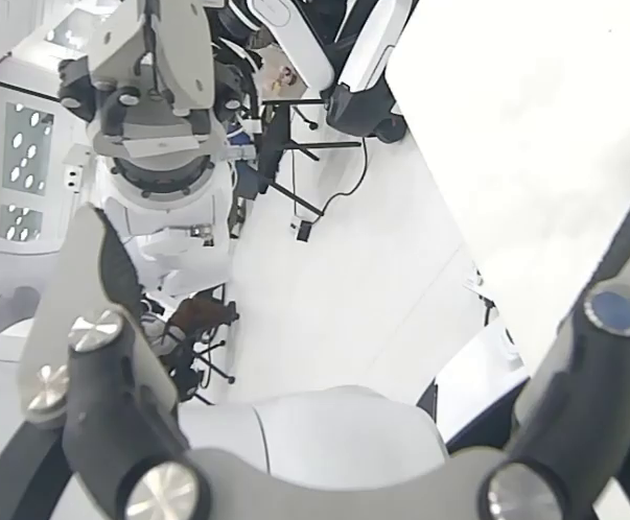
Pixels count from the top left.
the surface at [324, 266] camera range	2751 millimetres
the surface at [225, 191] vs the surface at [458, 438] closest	the surface at [225, 191]
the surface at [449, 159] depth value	442 millimetres
